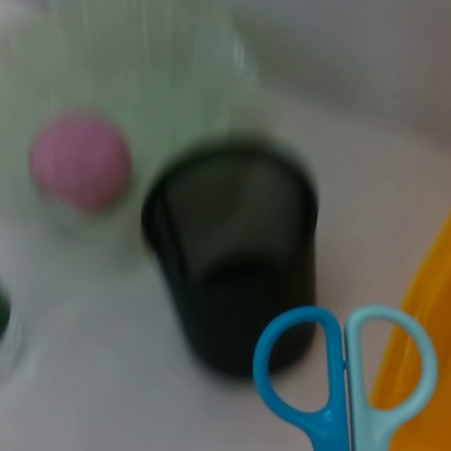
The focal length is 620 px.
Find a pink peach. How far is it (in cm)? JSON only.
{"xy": [79, 162], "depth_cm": 39.2}
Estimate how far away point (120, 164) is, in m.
0.41
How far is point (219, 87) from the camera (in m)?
0.44
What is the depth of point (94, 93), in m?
0.50
